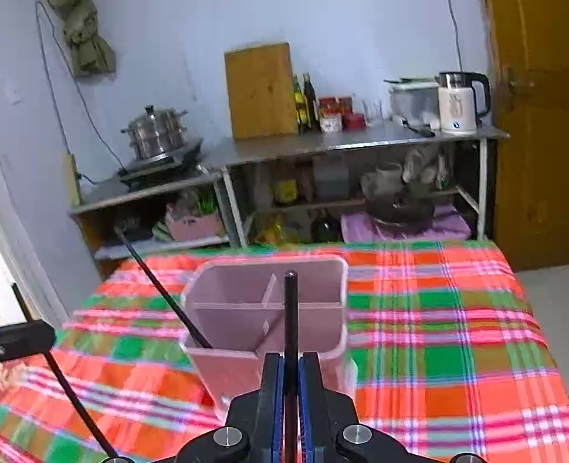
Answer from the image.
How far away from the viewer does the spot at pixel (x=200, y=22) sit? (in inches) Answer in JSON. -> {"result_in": 60.0}
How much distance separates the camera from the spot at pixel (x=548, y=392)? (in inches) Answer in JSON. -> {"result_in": 10.7}
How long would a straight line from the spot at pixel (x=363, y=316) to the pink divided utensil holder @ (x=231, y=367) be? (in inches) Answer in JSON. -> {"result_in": 8.0}
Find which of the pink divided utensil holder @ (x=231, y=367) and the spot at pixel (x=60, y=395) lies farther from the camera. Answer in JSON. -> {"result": "spot at pixel (x=60, y=395)"}
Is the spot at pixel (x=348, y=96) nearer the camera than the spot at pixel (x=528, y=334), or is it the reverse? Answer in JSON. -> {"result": "spot at pixel (x=528, y=334)"}
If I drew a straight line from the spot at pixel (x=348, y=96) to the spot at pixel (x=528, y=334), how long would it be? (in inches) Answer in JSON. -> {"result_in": 58.5}
